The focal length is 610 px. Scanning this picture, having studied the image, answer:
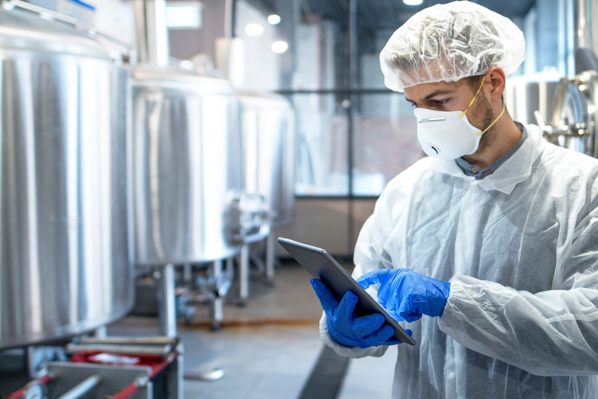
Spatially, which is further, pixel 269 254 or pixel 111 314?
pixel 269 254

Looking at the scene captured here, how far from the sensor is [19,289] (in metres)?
1.88

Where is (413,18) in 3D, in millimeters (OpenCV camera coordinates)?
(221, -347, 1137)

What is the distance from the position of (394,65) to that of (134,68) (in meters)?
2.35

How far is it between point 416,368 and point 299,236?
5.21 meters

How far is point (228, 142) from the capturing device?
350 cm

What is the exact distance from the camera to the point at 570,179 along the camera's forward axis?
3.48 feet

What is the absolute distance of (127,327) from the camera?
4.44m

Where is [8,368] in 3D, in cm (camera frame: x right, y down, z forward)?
(-147, 86, 333)

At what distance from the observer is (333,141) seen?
21.4ft

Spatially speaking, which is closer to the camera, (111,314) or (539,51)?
(111,314)

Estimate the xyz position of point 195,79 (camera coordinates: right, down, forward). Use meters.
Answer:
(-0.55, -0.65, 3.31)

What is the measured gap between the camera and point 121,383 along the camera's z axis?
1.94 meters

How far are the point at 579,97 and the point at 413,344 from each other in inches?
41.2

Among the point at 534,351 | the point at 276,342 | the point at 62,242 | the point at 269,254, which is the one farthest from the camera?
the point at 269,254

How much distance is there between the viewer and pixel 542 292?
3.35 ft

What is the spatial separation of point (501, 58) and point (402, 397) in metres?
0.69

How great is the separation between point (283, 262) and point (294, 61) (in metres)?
2.21

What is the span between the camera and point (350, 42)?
247 inches

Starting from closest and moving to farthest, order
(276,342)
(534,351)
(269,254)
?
(534,351) → (276,342) → (269,254)

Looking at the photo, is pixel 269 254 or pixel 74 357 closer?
pixel 74 357

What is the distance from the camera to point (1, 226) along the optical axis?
1.84 meters

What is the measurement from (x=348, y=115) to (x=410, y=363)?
537 cm
